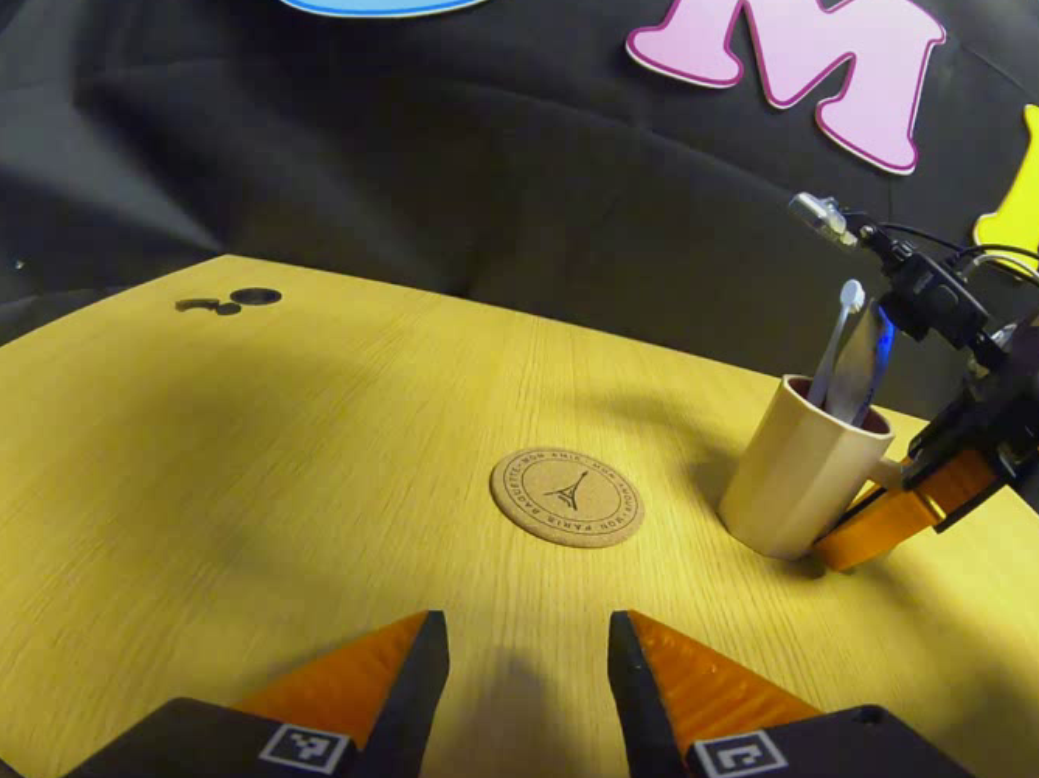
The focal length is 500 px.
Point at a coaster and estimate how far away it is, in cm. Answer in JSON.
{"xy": [564, 494], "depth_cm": 28.7}
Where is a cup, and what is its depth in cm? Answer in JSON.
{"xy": [813, 455], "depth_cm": 24.2}
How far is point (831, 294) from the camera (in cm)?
52.5
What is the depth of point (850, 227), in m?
0.24
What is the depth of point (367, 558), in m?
0.21
